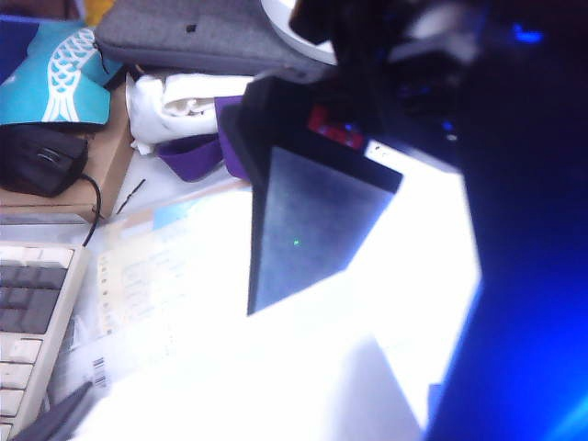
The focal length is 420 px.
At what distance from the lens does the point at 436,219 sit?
36.7 centimetres

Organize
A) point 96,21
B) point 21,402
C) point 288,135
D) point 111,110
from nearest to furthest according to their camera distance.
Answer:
point 288,135, point 21,402, point 111,110, point 96,21

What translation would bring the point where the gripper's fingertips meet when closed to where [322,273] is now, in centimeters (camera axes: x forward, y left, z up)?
(3.7, -1.6, 2.1)

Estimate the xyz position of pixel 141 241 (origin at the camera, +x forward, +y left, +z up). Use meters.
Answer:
(0.402, 0.154, -0.019)

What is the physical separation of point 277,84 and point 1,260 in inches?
14.54

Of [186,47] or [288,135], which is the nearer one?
[288,135]

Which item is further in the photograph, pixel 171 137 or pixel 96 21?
pixel 96 21

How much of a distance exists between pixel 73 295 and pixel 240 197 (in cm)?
17.1

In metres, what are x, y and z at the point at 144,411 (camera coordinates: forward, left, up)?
(0.087, 0.033, -0.039)

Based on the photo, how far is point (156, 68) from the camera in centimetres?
43.6

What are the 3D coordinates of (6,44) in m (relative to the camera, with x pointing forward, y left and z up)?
(0.510, 0.362, 0.218)

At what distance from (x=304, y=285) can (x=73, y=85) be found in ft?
1.436

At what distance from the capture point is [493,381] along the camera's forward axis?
0.047 m

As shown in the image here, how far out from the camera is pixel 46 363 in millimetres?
337

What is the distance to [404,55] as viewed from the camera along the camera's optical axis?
0.272ft

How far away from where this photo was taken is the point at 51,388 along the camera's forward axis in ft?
1.134

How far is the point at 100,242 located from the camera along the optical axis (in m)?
0.413

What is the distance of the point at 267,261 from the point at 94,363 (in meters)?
0.297

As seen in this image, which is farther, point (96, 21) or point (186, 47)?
point (96, 21)

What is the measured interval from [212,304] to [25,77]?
34.6 cm

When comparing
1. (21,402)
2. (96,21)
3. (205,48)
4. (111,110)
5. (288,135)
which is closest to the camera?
(288,135)

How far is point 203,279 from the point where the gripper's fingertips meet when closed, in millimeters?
281

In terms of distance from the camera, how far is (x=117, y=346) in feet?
1.153

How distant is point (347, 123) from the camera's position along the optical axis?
132 millimetres

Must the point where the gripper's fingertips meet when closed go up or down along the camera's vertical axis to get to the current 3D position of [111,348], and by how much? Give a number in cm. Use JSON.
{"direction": "down", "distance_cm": 6.9}

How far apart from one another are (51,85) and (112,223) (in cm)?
16.9

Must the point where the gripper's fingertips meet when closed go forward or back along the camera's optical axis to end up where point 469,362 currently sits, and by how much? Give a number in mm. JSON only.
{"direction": "back", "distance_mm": 45}
